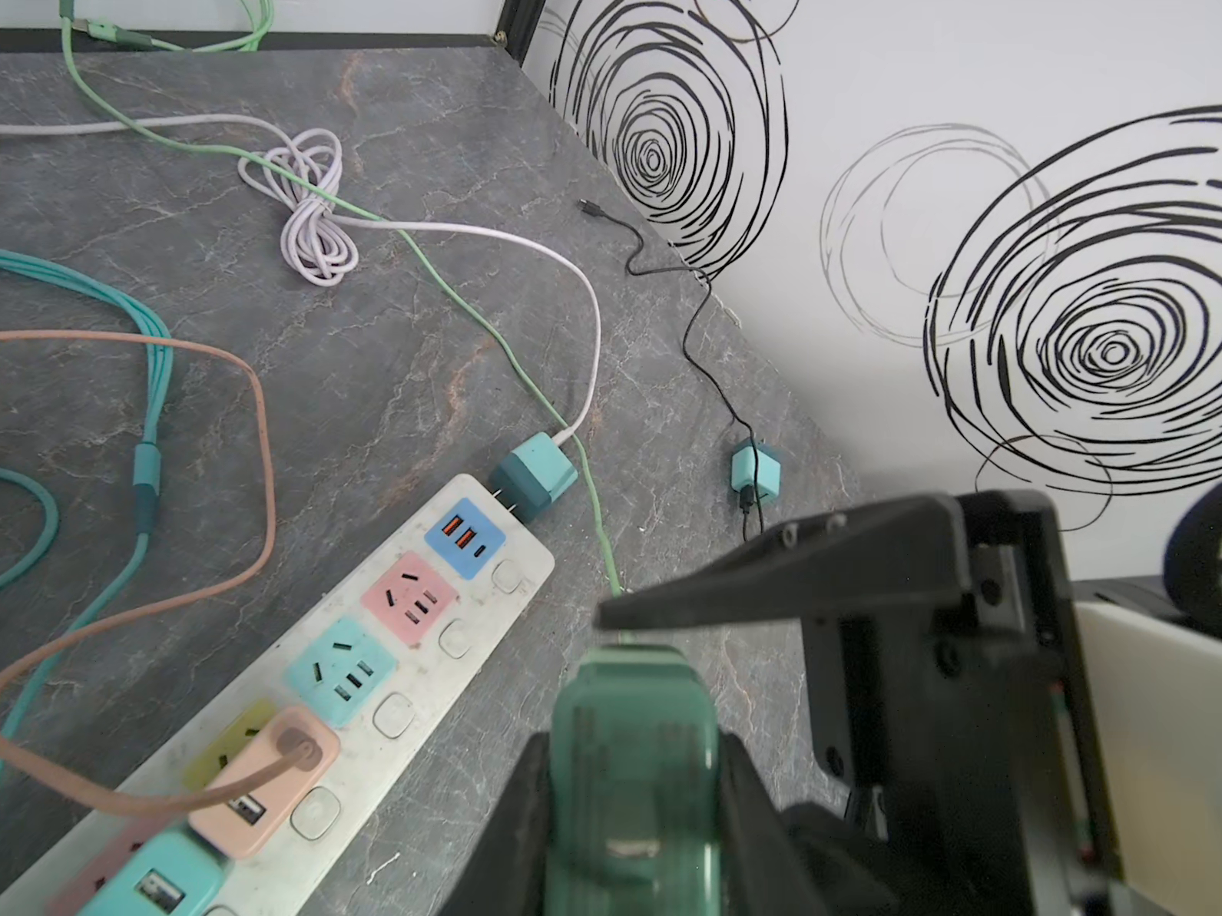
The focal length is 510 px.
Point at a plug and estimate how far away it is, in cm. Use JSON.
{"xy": [534, 472], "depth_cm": 33.5}
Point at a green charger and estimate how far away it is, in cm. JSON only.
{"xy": [632, 757], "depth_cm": 7.7}
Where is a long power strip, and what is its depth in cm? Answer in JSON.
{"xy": [483, 556], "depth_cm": 29.2}
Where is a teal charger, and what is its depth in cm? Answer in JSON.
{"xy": [171, 879], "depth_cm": 15.2}
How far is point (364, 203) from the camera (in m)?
0.39
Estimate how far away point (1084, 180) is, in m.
0.43
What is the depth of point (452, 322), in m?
0.39
